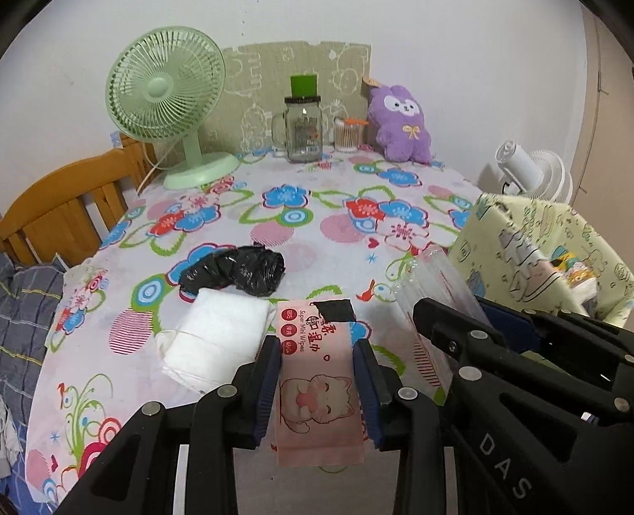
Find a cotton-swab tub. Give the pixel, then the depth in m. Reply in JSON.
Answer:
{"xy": [348, 135], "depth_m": 0.536}

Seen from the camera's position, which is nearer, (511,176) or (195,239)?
(195,239)

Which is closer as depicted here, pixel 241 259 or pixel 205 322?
pixel 205 322

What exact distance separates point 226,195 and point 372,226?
24.2 centimetres

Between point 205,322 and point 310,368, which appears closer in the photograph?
point 310,368

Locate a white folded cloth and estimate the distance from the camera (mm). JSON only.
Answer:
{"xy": [212, 341], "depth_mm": 168}

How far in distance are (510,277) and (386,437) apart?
6.04 inches

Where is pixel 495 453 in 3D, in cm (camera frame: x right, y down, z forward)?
(3.8, 4.0, 3.2)

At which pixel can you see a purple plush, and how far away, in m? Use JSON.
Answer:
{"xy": [400, 123], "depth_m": 0.488}

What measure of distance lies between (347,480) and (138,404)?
0.17 meters

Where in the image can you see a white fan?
[529, 169]

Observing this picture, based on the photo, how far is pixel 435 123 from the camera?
2.005 ft

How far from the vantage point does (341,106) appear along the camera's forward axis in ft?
1.84

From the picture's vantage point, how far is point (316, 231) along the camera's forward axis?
30.9 centimetres

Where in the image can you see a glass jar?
[304, 130]

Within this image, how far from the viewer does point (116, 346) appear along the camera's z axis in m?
0.18

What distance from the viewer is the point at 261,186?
16.36 inches

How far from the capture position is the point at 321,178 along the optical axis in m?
0.43

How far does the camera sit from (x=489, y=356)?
6.3cm

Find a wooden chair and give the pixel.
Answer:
[62,203]

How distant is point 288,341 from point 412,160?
537mm

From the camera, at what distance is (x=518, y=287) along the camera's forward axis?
5.43 inches

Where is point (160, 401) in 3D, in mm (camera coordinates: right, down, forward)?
(-120, 107, 147)
